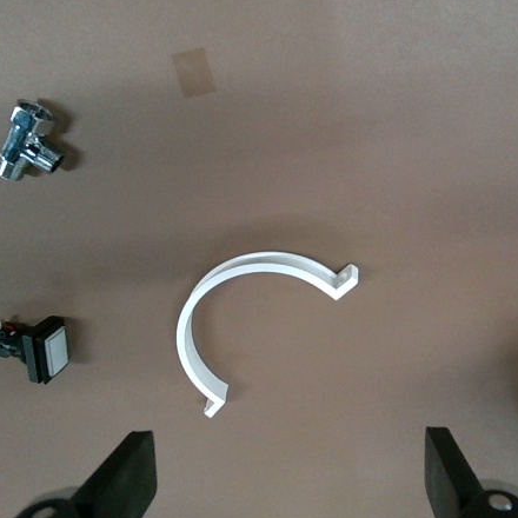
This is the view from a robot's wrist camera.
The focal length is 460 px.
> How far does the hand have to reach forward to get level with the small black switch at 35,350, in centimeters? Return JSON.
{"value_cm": 21.2}
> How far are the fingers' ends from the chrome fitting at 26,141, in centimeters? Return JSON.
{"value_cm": 29.4}
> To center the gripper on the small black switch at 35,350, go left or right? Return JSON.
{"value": "left"}
